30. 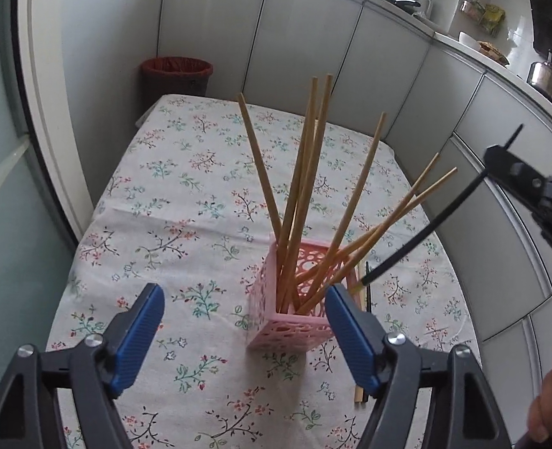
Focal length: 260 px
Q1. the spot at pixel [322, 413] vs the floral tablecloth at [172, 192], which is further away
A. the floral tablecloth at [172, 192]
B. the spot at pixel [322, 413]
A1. A

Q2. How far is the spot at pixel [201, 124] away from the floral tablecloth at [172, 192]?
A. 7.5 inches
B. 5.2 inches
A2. A

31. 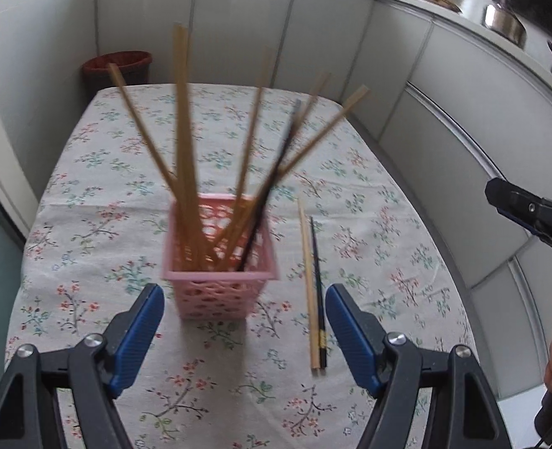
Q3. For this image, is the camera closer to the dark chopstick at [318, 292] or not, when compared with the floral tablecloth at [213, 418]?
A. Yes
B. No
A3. B

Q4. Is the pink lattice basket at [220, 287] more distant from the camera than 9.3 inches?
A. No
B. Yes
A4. A

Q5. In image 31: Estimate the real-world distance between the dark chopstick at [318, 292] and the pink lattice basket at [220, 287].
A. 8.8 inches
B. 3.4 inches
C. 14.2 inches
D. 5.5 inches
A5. D

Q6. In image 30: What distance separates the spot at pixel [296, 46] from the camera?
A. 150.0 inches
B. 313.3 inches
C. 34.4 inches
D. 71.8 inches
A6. C

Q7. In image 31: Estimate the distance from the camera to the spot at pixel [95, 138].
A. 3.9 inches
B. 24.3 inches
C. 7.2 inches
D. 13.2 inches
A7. D

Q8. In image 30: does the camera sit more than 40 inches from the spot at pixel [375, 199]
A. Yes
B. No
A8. B

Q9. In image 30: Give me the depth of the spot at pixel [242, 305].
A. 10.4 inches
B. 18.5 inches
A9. A

